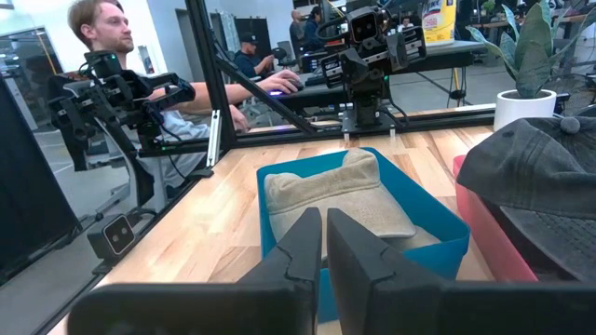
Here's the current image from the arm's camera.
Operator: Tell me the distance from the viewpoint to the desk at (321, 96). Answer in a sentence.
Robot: The distance from the camera to the desk at (321, 96) is 95.9 centimeters.
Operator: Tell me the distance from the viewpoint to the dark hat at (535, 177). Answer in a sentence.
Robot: The distance from the camera to the dark hat at (535, 177) is 27.3 centimeters.
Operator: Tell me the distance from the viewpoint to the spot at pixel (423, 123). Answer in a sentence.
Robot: The distance from the camera to the spot at pixel (423, 123) is 70.6 centimeters.
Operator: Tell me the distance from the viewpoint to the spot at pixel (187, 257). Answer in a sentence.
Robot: The distance from the camera to the spot at pixel (187, 257) is 41.6 centimeters.
